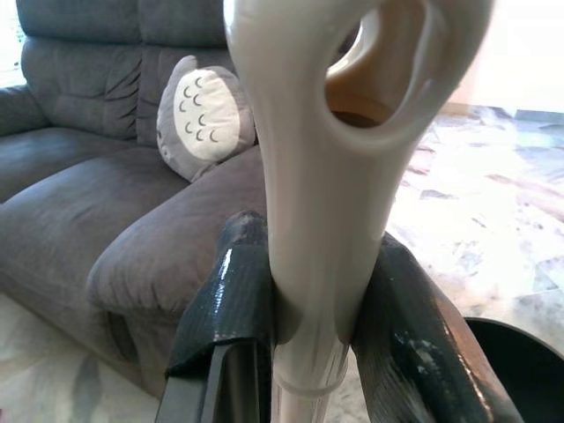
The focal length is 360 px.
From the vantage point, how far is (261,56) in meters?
0.061

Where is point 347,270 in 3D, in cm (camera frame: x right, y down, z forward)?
(1.2, 1.1, 6.5)

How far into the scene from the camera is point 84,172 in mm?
932

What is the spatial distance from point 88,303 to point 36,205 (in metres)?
0.351

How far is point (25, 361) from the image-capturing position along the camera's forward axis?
95.1cm

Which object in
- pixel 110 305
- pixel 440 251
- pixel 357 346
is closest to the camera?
pixel 357 346

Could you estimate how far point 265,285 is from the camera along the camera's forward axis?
0.065 meters

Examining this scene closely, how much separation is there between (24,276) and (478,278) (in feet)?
4.143

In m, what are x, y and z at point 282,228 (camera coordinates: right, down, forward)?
(0.000, 0.003, 0.062)

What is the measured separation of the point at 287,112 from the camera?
0.065m

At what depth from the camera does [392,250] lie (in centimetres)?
7.2

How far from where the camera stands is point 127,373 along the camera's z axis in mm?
770

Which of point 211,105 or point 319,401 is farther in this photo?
point 211,105

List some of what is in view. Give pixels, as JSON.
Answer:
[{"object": "white grip", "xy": [317, 176]}]

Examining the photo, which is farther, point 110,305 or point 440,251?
point 440,251

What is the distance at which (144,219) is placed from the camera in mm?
605

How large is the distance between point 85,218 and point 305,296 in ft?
2.732

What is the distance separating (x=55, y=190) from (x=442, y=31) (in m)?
0.993
